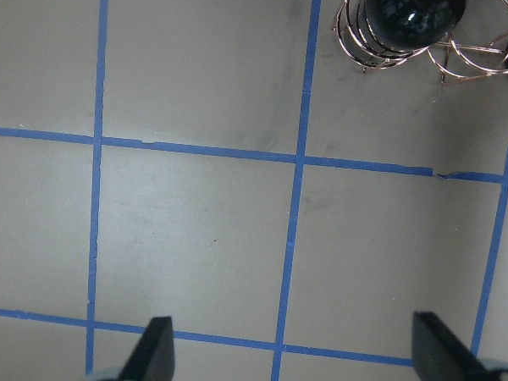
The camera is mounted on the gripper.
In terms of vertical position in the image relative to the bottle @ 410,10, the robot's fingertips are further down.
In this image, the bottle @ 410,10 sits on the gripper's right.
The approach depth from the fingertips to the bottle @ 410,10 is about 12.3 cm.
